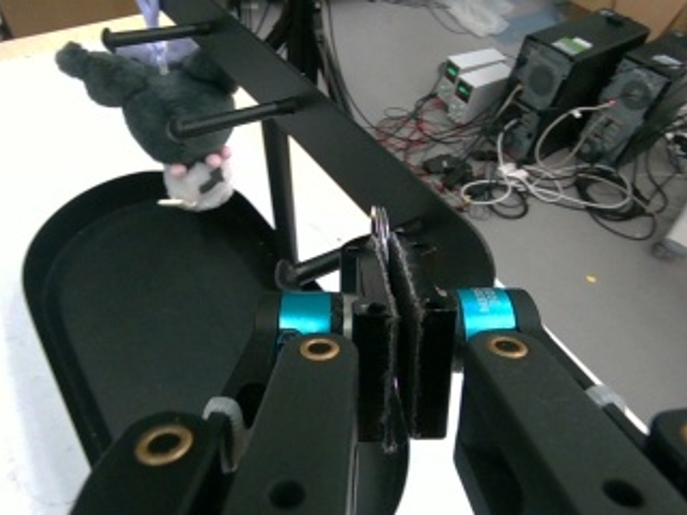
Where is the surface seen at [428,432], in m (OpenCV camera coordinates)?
(0.015, 0.032, 0.084)

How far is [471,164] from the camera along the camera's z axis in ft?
4.836

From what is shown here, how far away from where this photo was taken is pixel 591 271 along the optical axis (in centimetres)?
125.7

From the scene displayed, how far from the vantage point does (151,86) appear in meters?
0.256

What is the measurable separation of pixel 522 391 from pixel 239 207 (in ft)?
1.003

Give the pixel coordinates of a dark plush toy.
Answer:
(170,119)

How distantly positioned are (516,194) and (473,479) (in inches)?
57.04

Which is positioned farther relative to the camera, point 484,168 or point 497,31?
point 497,31

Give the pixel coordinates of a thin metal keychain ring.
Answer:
(378,228)

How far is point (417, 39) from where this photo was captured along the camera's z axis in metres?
2.027

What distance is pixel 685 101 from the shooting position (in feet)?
4.780

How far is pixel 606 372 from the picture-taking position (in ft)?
3.559

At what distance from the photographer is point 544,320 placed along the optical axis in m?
1.154

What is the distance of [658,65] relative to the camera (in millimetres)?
1269

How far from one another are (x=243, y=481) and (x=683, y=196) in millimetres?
1809

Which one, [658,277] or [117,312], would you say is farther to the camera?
[658,277]

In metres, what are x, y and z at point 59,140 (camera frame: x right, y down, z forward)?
(-0.256, -0.105, 0.412)

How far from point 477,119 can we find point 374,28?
30.97 inches
